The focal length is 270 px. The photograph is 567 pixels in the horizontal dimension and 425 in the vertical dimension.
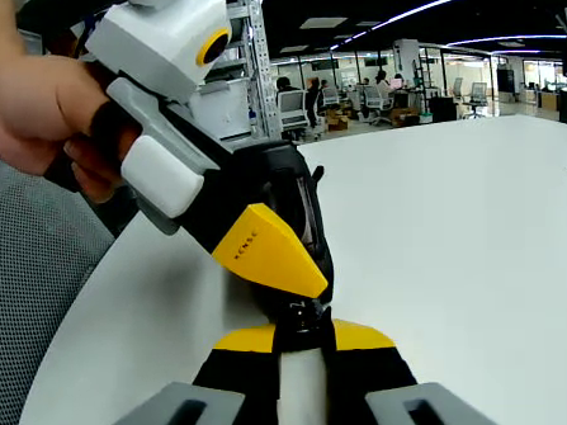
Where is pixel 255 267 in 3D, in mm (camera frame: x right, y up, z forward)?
(-12, -23, 110)

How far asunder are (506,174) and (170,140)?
34.5 cm

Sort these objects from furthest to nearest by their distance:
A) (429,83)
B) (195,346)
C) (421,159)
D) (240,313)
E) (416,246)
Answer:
(429,83) → (421,159) → (416,246) → (240,313) → (195,346)

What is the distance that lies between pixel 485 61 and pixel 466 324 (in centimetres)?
724.8

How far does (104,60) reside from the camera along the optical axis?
3.82 inches

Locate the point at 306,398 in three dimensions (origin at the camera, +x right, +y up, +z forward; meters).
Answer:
(0.008, -0.079, 0.093)

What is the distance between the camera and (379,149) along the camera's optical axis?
1.414 feet

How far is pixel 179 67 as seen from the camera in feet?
0.37

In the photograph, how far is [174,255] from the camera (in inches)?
8.99

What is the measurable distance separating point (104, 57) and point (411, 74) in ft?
20.21

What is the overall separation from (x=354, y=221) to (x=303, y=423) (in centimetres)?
16.9

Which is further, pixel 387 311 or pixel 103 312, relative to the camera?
pixel 103 312

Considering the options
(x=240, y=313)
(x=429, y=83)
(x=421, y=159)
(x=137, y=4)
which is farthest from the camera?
(x=429, y=83)

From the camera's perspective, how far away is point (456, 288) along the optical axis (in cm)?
12.6

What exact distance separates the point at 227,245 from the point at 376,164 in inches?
11.95

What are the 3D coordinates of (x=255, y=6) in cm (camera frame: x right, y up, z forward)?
(-12.3, 76.6, 78.9)

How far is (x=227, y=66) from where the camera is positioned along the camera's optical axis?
195.1 cm

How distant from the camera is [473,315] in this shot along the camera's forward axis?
10.5 cm

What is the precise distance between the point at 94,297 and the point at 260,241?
0.18 meters

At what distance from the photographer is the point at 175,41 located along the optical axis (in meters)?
0.10

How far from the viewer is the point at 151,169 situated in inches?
3.80

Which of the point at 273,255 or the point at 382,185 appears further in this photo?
the point at 382,185

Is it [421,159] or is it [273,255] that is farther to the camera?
[421,159]
